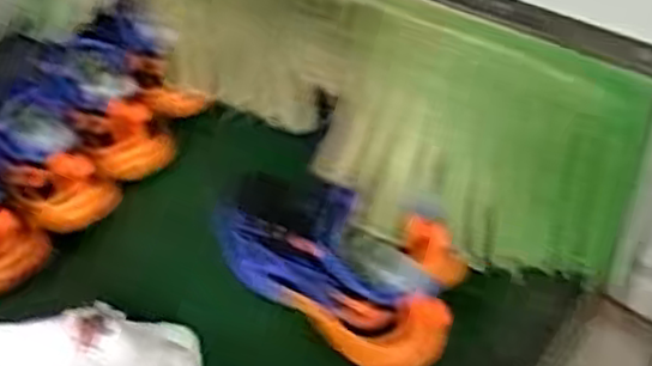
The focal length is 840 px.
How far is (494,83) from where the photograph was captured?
0.654 metres

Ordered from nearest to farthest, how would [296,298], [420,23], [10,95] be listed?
1. [420,23]
2. [296,298]
3. [10,95]

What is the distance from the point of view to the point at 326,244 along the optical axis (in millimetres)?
680

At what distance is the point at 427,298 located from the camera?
646mm

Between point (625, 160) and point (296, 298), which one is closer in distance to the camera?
point (625, 160)

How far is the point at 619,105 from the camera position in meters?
0.596

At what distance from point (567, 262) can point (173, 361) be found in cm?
35.3

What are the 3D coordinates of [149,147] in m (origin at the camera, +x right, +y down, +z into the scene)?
(-0.184, -0.037, 0.880)

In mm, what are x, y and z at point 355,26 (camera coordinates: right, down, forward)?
(26, -136, 726)

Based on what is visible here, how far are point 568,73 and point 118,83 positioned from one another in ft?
1.464

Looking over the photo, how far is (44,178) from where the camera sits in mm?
813

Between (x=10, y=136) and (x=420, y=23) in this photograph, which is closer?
(x=420, y=23)

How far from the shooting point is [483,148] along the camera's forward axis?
678 millimetres

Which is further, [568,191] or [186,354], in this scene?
[568,191]

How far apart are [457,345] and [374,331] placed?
96 mm

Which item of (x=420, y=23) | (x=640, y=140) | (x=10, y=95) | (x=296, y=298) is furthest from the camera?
(x=10, y=95)

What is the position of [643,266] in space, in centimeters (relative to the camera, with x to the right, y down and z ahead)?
(23.7, 6.2, 62.7)

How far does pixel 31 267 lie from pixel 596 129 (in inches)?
20.46

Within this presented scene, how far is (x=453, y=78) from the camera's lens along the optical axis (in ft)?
2.217

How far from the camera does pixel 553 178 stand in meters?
0.653

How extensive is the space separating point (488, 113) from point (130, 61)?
0.449 m

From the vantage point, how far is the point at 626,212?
0.628 meters

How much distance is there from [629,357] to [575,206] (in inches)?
5.31
